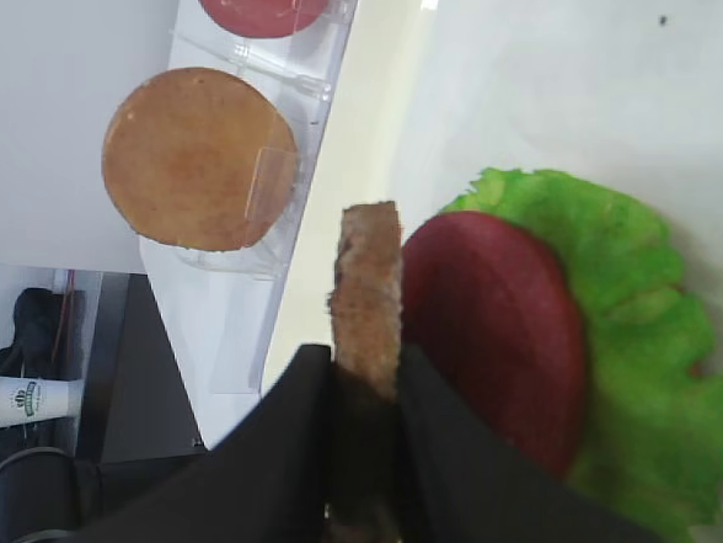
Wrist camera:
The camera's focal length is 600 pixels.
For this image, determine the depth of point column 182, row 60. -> 62.8 cm
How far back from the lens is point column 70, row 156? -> 72.2 cm
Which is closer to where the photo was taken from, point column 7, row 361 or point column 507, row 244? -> Point column 507, row 244
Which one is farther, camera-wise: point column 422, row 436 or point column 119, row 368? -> Point column 119, row 368
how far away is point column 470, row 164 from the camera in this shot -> 20.2 cm
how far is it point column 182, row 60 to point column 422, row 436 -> 62.7 cm
